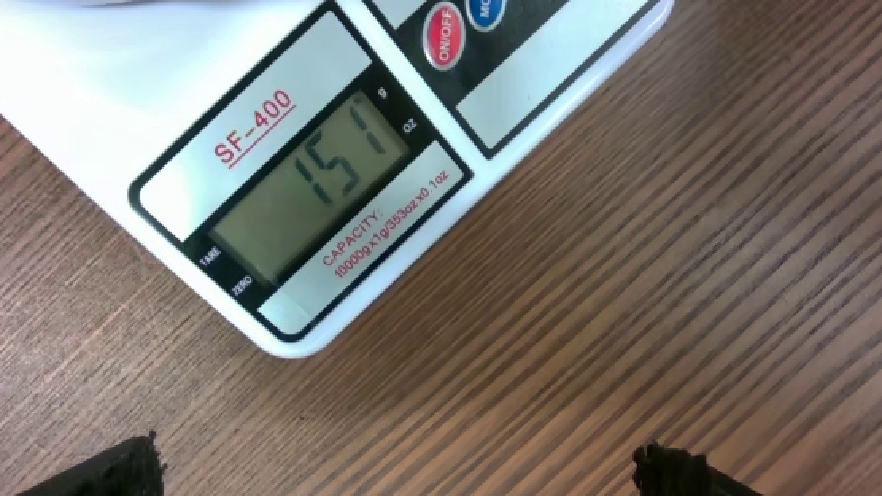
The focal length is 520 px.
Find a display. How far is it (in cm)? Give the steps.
Position in the image: (339, 161)
Edge pixels: (240, 259), (382, 116)
Span in the image = √((382 - 240)² + (259 - 116)²) = 202 px
Real span ≈ 5.1 cm
Depth = focal length × real span / span in the image = 520 × 5.1 / 202 = 13.1 cm
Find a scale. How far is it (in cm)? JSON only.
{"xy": [286, 132], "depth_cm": 12.5}
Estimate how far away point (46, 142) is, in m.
0.116
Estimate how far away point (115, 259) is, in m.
0.145
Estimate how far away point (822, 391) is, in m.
0.187
